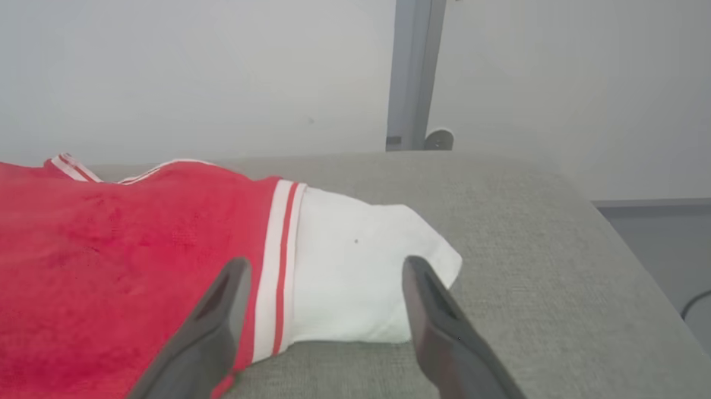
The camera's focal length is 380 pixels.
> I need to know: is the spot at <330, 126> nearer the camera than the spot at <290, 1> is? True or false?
False.
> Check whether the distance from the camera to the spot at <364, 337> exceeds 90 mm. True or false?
True.
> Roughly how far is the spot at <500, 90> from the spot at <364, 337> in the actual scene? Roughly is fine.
~530 mm.
